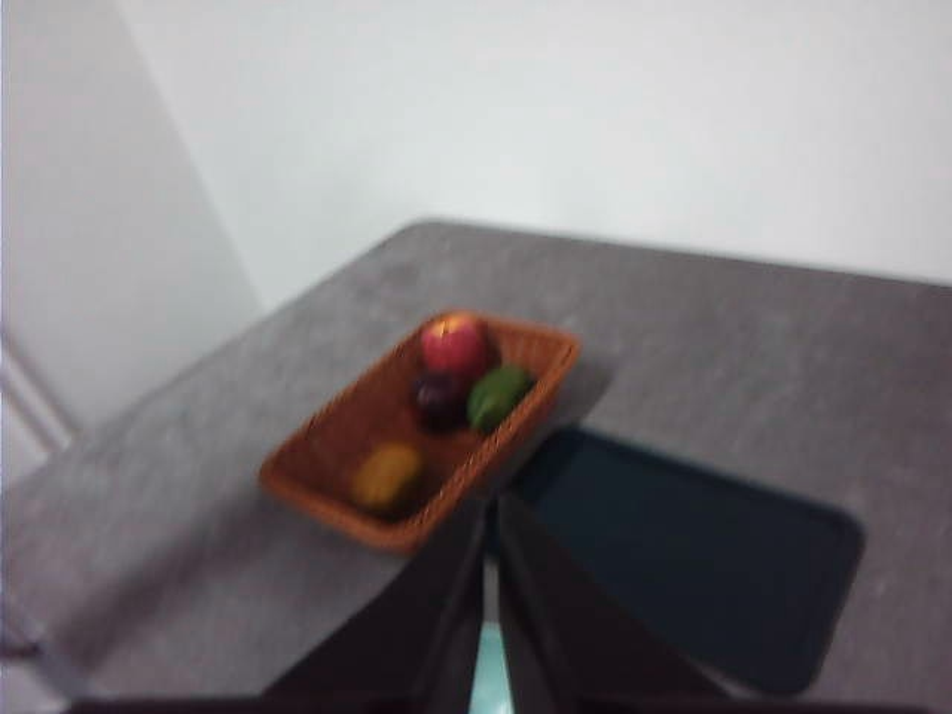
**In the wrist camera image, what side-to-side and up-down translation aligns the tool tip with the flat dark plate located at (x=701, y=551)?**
right: 16.1 centimeters / down: 25.0 centimeters

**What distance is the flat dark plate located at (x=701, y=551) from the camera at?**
50.9 centimeters

